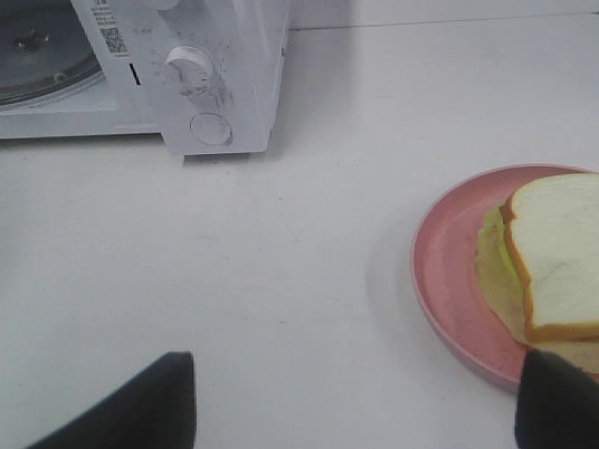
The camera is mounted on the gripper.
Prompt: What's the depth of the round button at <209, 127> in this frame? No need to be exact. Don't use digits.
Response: Fifty centimetres

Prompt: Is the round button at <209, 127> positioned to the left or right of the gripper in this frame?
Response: Left

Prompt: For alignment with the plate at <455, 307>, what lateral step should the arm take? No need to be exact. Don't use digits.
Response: Right eight centimetres

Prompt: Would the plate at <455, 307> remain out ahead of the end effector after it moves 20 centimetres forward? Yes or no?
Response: Yes

